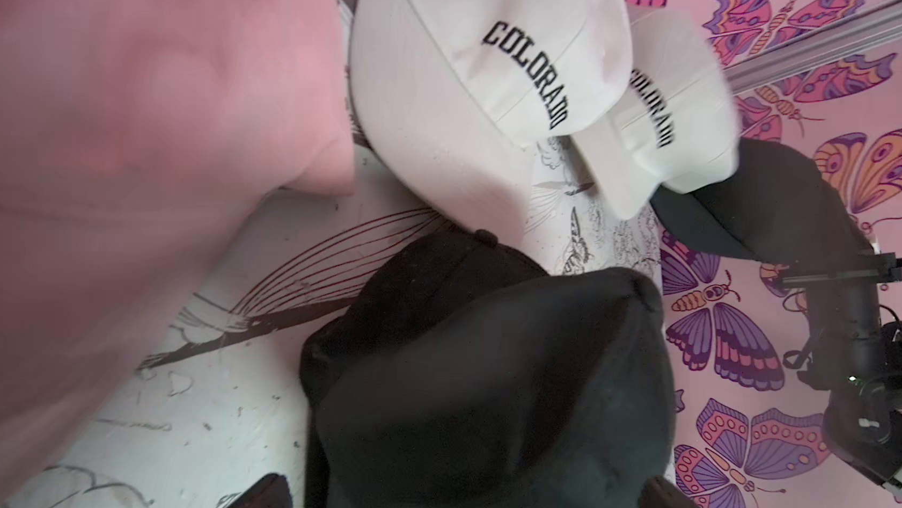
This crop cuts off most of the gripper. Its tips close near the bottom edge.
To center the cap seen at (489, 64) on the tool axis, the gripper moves 14mm to the right and 104mm up.
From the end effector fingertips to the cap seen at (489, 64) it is 212mm.
